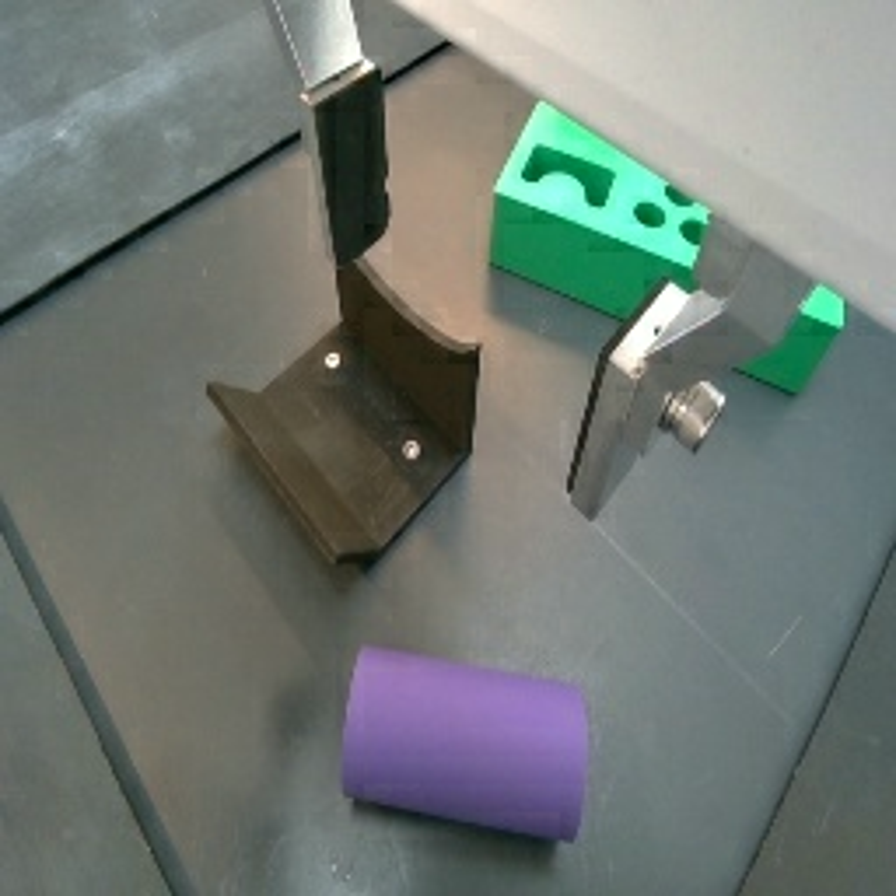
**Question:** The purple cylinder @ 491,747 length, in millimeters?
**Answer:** 98

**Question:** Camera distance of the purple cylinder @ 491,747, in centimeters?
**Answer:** 22

